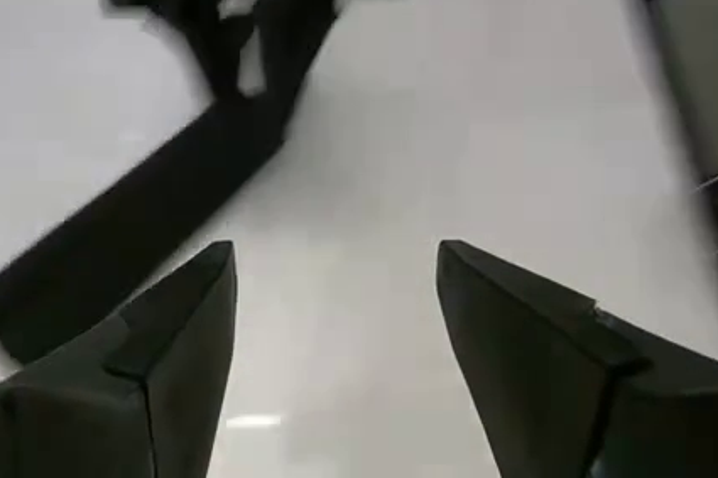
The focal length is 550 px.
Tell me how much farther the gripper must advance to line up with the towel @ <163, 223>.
23.4 cm.
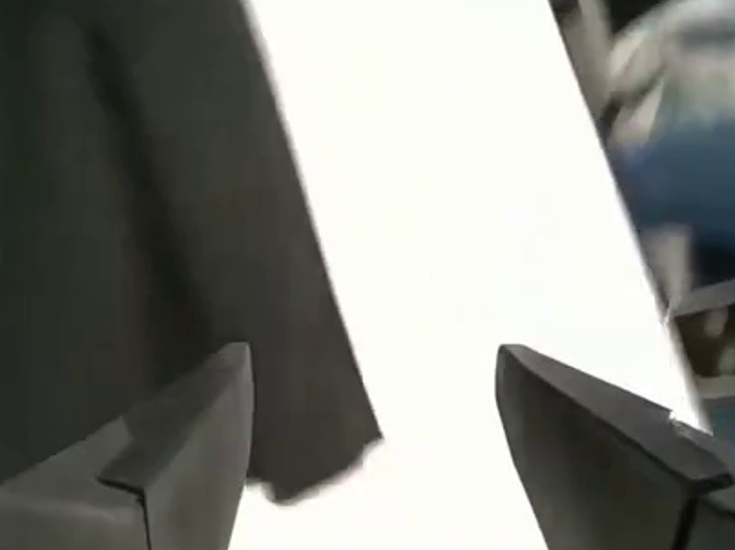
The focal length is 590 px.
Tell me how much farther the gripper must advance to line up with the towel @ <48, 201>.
7.1 cm.
